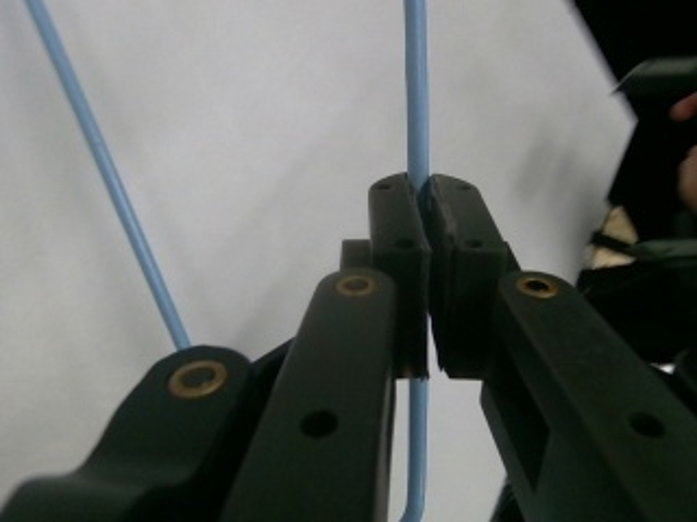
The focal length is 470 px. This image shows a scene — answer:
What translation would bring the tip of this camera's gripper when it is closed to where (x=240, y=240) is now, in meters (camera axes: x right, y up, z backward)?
(-0.056, 0.003, -0.079)

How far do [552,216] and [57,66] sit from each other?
0.29 meters

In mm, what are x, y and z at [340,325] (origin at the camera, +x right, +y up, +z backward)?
(-1, -10, -71)

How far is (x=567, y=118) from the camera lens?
0.36 meters

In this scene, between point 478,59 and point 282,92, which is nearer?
point 282,92

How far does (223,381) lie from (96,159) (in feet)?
0.42

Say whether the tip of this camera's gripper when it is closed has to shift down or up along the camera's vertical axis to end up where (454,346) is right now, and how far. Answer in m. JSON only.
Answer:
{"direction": "down", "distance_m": 0.021}

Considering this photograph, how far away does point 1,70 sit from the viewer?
151 mm

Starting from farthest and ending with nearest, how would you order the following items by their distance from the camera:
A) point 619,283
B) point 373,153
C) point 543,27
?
point 543,27, point 619,283, point 373,153

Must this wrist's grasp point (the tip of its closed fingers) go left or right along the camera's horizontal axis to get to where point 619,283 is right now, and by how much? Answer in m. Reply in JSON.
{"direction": "right", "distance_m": 0.154}

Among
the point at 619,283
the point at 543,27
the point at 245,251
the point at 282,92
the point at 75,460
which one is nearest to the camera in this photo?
the point at 75,460

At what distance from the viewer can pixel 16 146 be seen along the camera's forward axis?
0.493 feet

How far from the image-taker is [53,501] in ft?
0.14

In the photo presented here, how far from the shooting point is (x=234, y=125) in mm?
192

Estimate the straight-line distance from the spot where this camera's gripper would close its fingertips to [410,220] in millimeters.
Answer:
10

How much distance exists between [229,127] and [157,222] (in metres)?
0.05

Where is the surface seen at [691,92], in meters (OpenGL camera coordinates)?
(0.192, 0.095, -0.246)

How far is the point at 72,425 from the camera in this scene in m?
0.15

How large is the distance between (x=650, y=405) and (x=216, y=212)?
0.16 metres

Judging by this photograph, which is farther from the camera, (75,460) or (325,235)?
(325,235)

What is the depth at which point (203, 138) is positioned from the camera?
18.3cm

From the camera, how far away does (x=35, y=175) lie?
15.2cm

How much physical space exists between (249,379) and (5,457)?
114mm

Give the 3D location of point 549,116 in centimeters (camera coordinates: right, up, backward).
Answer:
(15.2, 11.0, -34.4)

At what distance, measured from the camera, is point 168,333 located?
166mm

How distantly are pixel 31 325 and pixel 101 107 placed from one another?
7.3 centimetres

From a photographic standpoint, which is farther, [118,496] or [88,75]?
[88,75]
